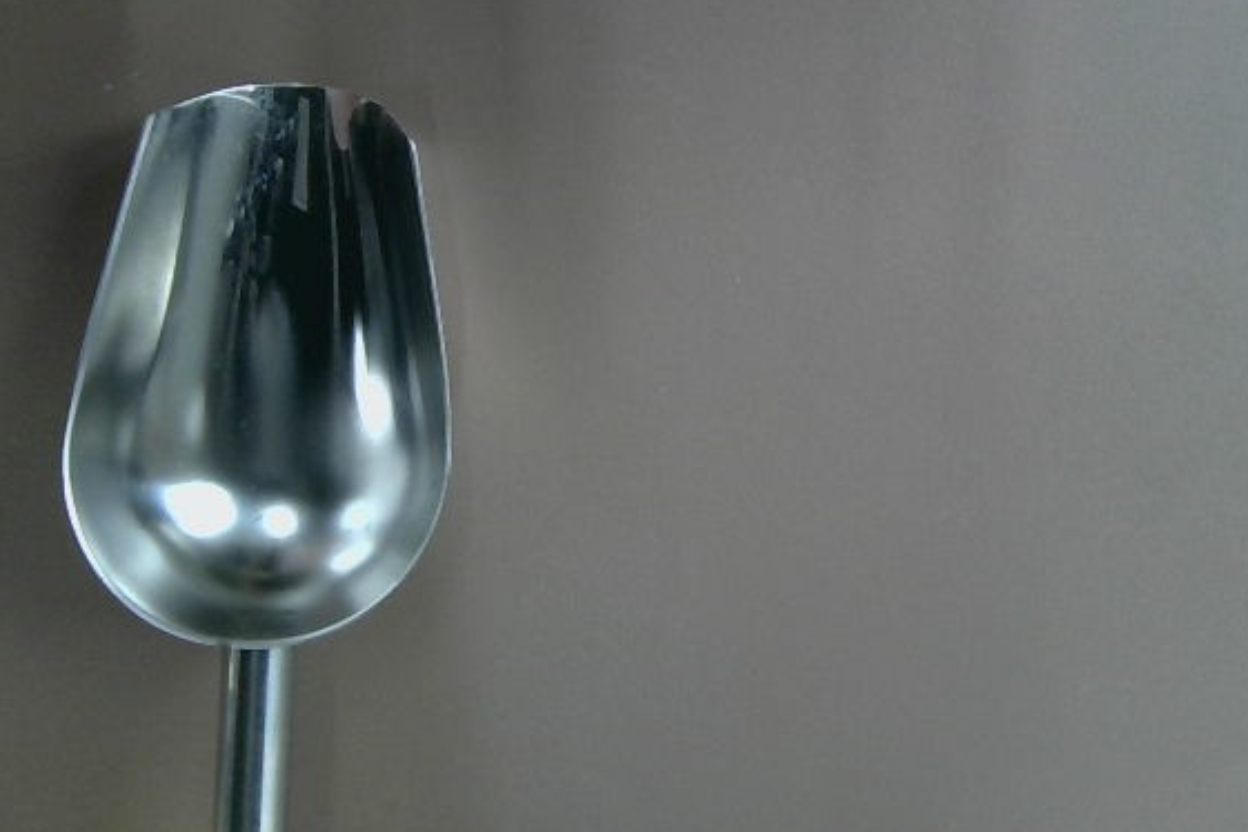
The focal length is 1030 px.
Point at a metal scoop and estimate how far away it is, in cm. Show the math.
Location: (259, 437)
Opposite edges: (65, 471), (446, 471)
Apparent size = 446 - 65 = 381 px
Real size ≈ 9.5 cm
Depth = focal length * real size / apparent size = 1030 * 9.5 / 381 = 25.7 cm
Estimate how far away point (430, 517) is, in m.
0.276
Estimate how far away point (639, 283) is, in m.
0.306
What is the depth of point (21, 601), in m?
0.306
